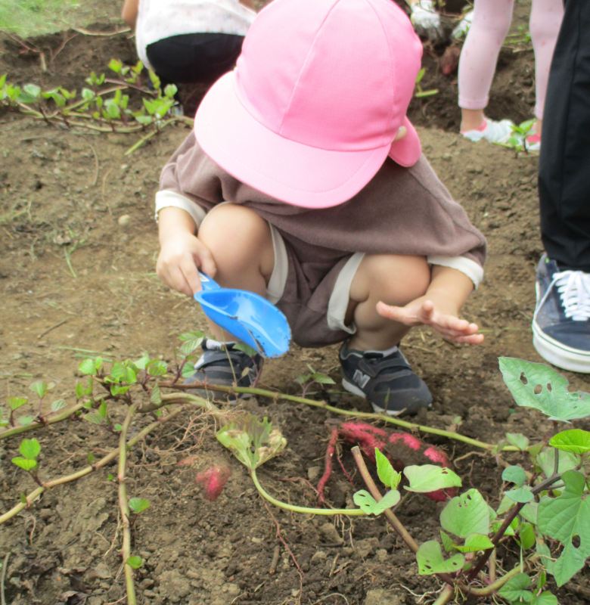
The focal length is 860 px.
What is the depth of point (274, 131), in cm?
104.7
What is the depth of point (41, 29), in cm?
233.2
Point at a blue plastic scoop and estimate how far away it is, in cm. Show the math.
Pixel: (246, 317)
Edges: (199, 276), (288, 345)
Apparent size = sqrt((288 - 199)^2 + (345 - 276)^2) = 113 px
Physical size: about 14.8 cm
Distance = focal length * physical size / apparent size = 860 * 14.8 / 113 = 112.6 cm
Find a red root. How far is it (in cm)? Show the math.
Pixel: (387, 446)
Edges: (330, 442), (451, 464)
Apparent size = sqrt((451 - 330)^2 + (464 - 442)^2) = 123 px
Physical size: about 15.5 cm
Distance = focal length * physical size / apparent size = 860 * 15.5 / 123 = 108.4 cm
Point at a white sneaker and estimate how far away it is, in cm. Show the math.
Pixel: (492, 131)
Edges: (464, 136), (513, 125)
Apparent size = sqrt((513 - 464)^2 + (136 - 125)^2) = 50 px
Physical size: about 12.2 cm
Distance = focal length * physical size / apparent size = 860 * 12.2 / 50 = 209.8 cm
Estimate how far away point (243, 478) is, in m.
1.006
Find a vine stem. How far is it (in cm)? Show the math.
Pixel: (333, 409)
Edges: (158, 385), (515, 448)
Apparent size = sqrt((515 - 158)^2 + (448 - 385)^2) = 363 px
Physical size: about 47.0 cm
Distance = focal length * physical size / apparent size = 860 * 47.0 / 363 = 111.3 cm
